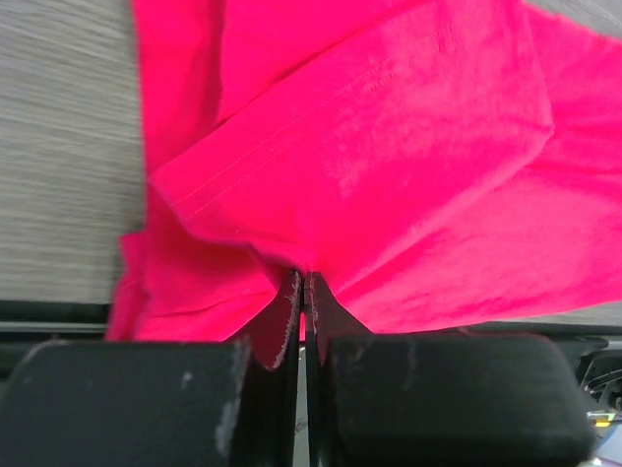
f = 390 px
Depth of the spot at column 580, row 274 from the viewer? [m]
Approx. 0.33 meters.
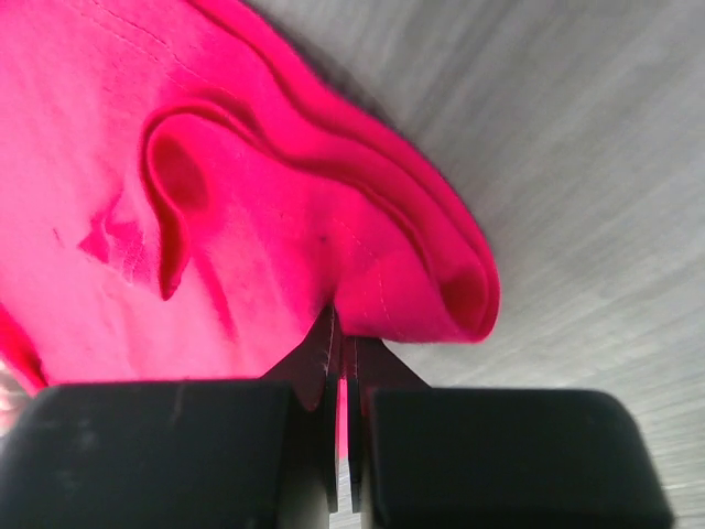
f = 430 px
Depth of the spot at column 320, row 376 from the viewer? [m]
Approx. 0.08 meters.
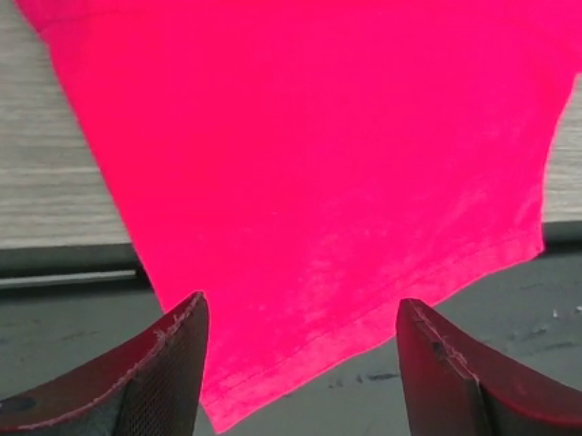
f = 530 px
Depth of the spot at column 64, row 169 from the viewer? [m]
Approx. 0.19 meters.
